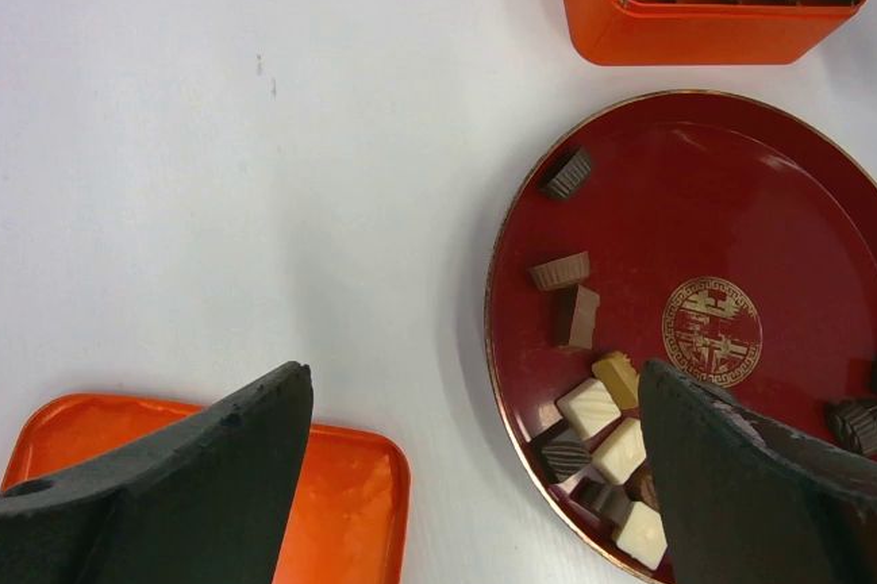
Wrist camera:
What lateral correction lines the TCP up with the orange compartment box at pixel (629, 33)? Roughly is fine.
Right by 9 centimetres
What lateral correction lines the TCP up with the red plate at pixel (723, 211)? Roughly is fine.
Right by 16 centimetres
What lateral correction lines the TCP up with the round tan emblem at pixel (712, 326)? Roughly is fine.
Right by 15 centimetres
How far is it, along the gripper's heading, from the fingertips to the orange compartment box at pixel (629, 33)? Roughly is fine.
27 centimetres
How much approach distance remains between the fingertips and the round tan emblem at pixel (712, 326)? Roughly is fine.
13 centimetres
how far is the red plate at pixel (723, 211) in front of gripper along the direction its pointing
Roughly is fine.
20 centimetres
